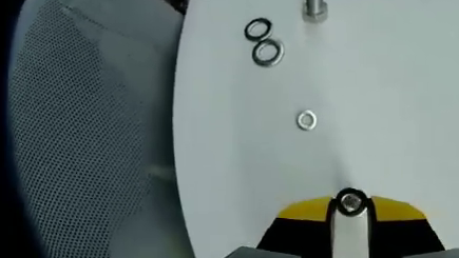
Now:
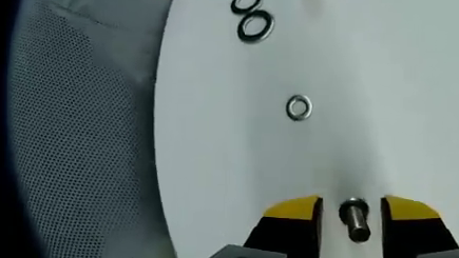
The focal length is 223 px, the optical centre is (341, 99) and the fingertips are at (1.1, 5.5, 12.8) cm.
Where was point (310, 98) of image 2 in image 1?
[314, 113]
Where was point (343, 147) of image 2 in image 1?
[341, 153]
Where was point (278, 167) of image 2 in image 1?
[288, 170]
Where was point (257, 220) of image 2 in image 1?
[271, 221]
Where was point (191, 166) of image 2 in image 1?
[211, 171]
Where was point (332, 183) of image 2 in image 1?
[333, 183]
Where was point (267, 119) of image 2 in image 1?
[278, 130]
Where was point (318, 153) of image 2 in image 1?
[321, 157]
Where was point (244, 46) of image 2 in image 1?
[257, 69]
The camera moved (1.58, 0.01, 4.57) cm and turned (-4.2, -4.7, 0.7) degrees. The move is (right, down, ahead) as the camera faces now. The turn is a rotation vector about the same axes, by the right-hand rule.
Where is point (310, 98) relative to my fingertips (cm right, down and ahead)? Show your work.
Same point in image 1: (314, 113)
Lens distortion: small
With the camera's turn undone = (314, 113) rotated by (4.2, 4.7, -0.7) degrees = (333, 97)
Shift in x = 333 - 310 = 23 px
Pixels from centre = 333 - 341 = -8 px
Depth = (focal length * move right - pixels from centre * move ahead) / shift = (223 * 1.58 - (-8) * 4.57) / 23 = (352.34 - (-36.56)) / 23 = 388.9 / 23 = 16.9 cm
Right of the camera = (x - centre x) * depth / focal length = (310 - 341) * 16.9 / 223 = -2.3 cm
Down from the camera = (y - centre y) * depth / focal length = (98 - 99) * 16.9 / 223 = -0.1 cm
From the fingertips = (right, down, depth) - fingertips = (-2.3, -0.1, 16.9) - (1.1, 5.5, 12.8) = (-3.4, -5.6, 4.1) cm
If I closed now, would that point be between the fingertips? no
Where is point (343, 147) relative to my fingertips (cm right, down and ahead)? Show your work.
Same point in image 1: (341, 153)
Lens distortion: small
With the camera's turn undone = (341, 153) rotated by (4.2, 4.7, -0.7) degrees = (360, 136)
Shift in x = 360 - 343 = 17 px
Pixels from centre = 360 - 341 = 19 px
Depth = (focal length * move right - pixels from centre * move ahead) / shift = (223 * 1.58 - 19 * 4.57) / 17 = (352.34 - 86.83) / 17 = 265.51 / 17 = 15.6 cm
Right of the camera = (x - centre x) * depth / focal length = (343 - 341) * 15.6 / 223 = 0.1 cm
Down from the camera = (y - centre y) * depth / focal length = (147 - 99) * 15.6 / 223 = 3.4 cm
From the fingertips = (right, down, depth) - fingertips = (0.1, 3.4, 15.6) - (1.1, 5.5, 12.8) = (-1.0, -2.1, 2.8) cm
If I closed now, would that point be between the fingertips? no
